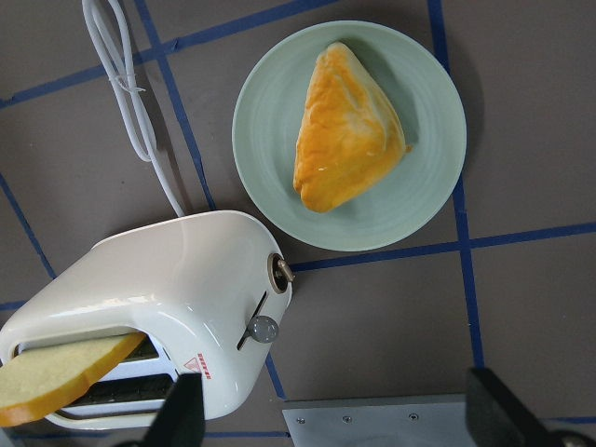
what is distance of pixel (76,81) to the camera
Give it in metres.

0.417 m

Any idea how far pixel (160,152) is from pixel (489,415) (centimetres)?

38.6 cm

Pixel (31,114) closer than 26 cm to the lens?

No

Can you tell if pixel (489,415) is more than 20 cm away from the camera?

No

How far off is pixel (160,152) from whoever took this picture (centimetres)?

43.3 cm

